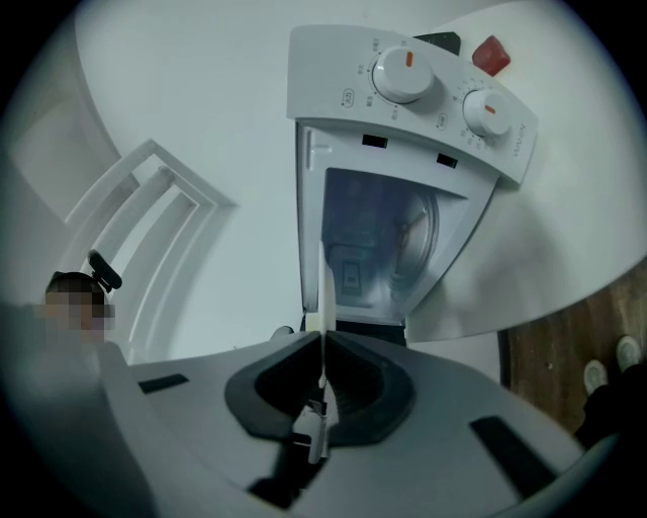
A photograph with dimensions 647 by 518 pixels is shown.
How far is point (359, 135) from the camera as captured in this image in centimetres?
11.6

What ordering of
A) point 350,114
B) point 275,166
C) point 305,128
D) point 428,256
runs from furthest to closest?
point 275,166
point 428,256
point 305,128
point 350,114

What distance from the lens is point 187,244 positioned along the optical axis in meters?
0.743

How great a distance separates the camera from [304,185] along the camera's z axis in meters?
0.155

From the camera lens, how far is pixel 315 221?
0.182 metres

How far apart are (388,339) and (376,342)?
0.271 meters

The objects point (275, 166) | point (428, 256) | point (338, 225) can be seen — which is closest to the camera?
point (428, 256)

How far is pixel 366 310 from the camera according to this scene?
32.6 centimetres

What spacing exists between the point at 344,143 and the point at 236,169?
2.546 ft

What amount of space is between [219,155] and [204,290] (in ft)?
2.165

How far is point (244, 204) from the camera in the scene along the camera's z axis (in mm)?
864

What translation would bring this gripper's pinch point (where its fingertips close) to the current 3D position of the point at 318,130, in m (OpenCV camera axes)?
(0.003, -0.170, 0.012)

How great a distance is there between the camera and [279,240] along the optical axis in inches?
29.52

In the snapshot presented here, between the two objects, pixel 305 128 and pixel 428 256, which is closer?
pixel 305 128

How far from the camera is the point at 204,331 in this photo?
49.7cm

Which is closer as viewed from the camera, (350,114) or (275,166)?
(350,114)

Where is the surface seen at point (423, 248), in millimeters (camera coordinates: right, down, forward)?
(167, -12, 228)

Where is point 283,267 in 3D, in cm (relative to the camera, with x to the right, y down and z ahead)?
(-17.5, 5.3, 66.5)

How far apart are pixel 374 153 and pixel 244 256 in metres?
0.724

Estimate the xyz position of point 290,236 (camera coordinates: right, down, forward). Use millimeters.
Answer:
(-164, -99, 762)

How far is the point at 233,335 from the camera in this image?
50.0 centimetres

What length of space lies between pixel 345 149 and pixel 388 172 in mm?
48

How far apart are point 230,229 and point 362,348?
93.4 centimetres

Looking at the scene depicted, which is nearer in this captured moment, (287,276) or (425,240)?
(425,240)

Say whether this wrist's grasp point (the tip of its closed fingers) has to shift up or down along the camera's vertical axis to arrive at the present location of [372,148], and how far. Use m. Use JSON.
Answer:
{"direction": "up", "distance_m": 0.154}

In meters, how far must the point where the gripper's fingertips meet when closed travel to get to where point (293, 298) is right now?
0.508

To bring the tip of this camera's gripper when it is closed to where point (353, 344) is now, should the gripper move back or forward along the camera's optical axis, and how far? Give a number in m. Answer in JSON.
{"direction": "back", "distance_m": 0.025}
